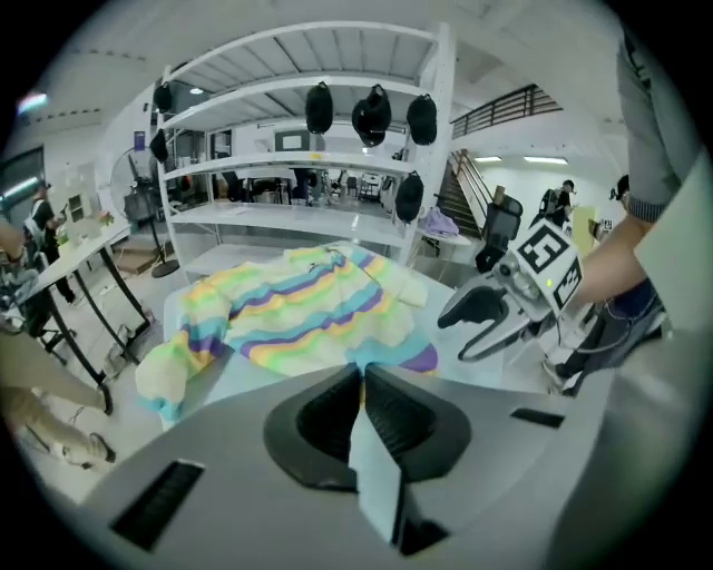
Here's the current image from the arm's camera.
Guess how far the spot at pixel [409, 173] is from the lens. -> 75.6 cm.
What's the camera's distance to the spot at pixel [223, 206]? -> 123.1 cm.
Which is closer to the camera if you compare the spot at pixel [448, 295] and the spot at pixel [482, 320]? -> The spot at pixel [482, 320].
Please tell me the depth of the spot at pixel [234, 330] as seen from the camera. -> 23.3 cm.
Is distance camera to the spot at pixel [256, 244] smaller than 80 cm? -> No.
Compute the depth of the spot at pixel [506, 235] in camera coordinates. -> 124.3 cm.
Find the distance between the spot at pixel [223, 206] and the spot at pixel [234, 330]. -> 165.0 cm.
